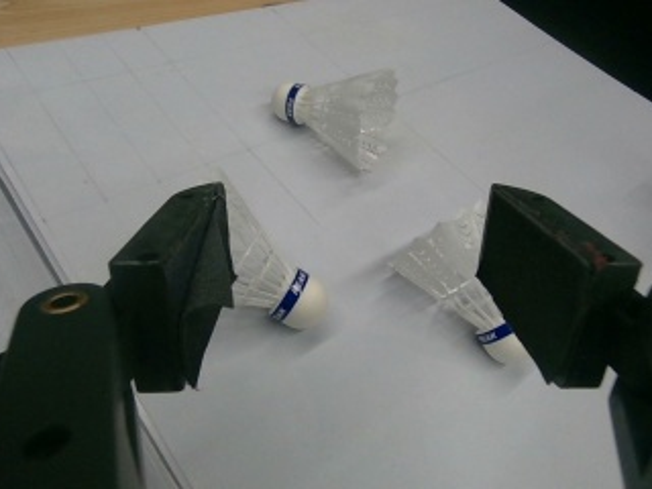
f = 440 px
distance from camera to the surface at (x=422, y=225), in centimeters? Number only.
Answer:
27.2
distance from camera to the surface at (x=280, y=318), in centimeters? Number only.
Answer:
20.2
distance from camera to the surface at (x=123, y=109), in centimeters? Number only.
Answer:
28.3
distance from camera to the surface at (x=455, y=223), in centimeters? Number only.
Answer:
20.1
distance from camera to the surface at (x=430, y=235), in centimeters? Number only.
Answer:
20.3
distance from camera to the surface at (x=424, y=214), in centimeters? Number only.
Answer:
27.8
